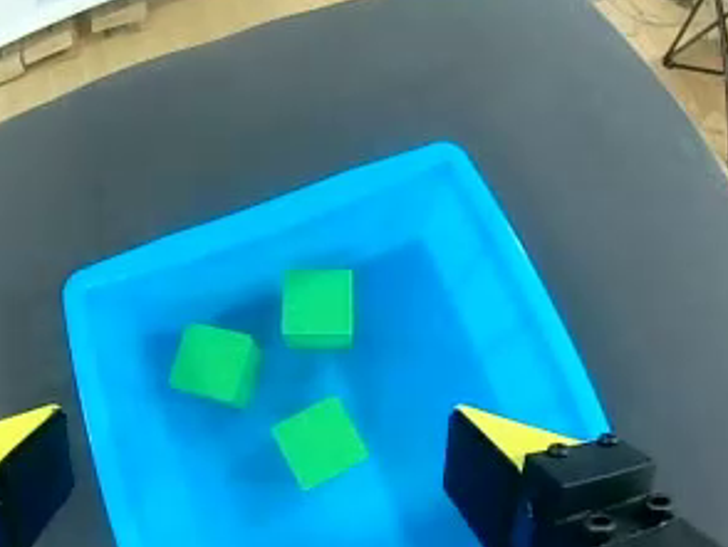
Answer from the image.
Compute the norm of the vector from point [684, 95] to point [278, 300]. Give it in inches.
I'd say 60.1 in.
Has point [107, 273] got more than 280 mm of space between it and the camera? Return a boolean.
false
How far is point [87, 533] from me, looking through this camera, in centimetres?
Close to 20.7 cm.
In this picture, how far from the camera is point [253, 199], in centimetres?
It's about 27.7 cm away.
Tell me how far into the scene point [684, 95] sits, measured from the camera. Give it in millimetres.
1274 mm from the camera.
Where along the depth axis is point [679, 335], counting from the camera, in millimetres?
I'd say 260 mm.
